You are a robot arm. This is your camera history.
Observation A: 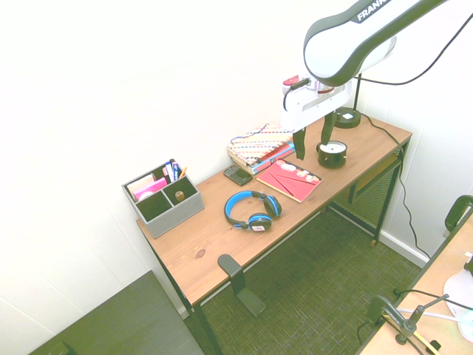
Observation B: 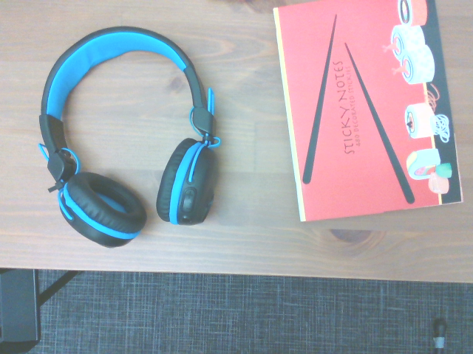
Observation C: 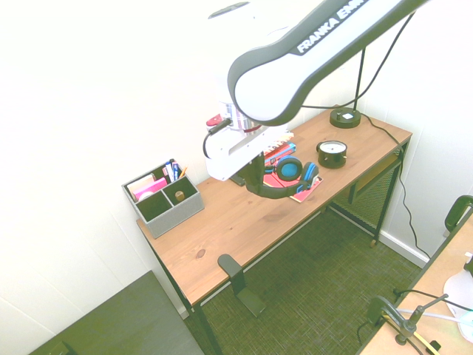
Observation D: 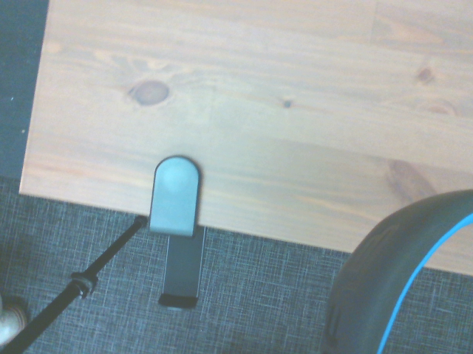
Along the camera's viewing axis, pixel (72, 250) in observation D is 111.8 centimetres out.
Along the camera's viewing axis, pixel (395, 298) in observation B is 103.7 centimetres out.
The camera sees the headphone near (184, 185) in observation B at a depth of 34.2 centimetres.
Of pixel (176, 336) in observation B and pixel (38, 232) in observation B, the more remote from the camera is pixel (176, 336) in observation B.
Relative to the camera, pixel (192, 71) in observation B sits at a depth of 37.2 centimetres.
